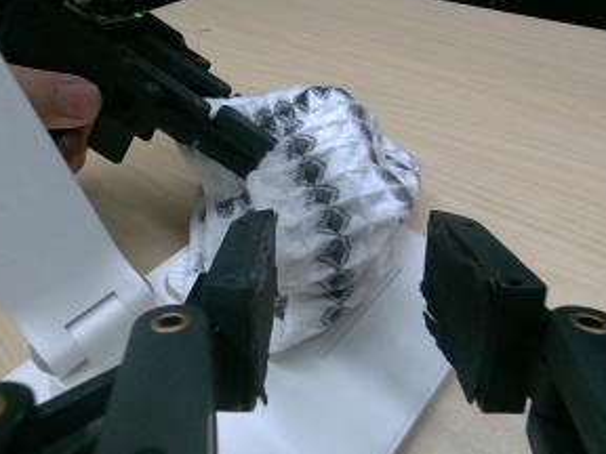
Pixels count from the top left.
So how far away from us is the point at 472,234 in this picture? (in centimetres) 8.4 cm.
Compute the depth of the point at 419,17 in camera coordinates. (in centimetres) 46.7 cm.
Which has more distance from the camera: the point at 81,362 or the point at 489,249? The point at 81,362.
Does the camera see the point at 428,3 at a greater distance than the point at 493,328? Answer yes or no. Yes.
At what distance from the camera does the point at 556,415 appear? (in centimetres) 6.5 cm.
